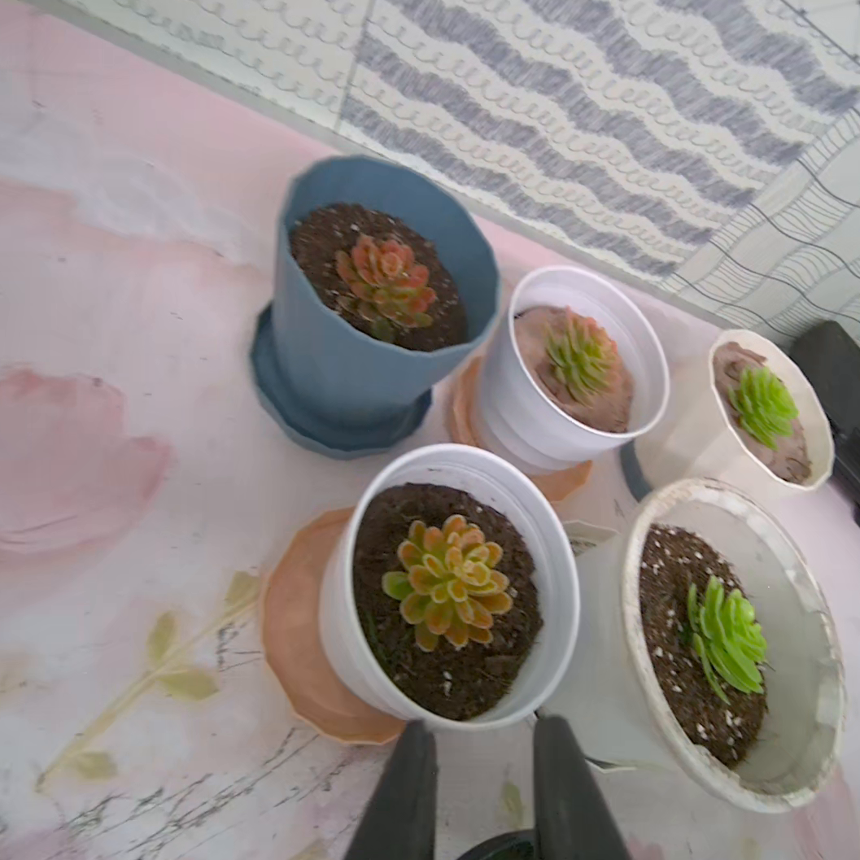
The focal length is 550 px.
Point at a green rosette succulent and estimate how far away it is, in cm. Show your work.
Position in the image: (724, 630)
Endpoints: (694, 649), (759, 626)
Size in the image = sqrt((759 - 694)^2 + (649 - 626)^2) = 69 px
Real size: about 3.9 cm
Distance = focal length * real size / size in the image = 550 * 3.9 / 69 = 31.1 cm
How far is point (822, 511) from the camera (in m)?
0.645
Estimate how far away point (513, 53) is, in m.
0.471
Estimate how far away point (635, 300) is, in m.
0.631
